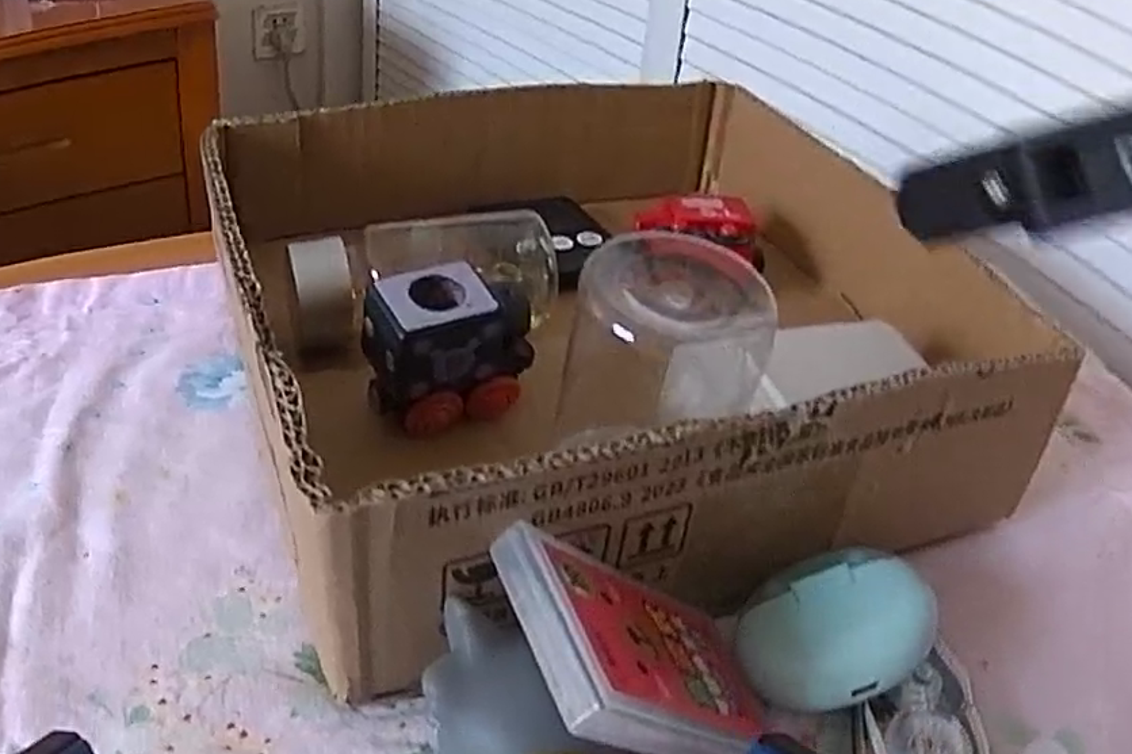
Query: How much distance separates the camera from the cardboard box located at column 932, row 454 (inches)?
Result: 11
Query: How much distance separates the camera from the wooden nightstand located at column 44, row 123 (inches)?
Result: 40
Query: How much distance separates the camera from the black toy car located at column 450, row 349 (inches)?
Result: 12
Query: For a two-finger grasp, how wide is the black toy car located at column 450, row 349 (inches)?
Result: 2
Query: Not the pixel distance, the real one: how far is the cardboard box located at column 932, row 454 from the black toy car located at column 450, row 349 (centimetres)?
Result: 15
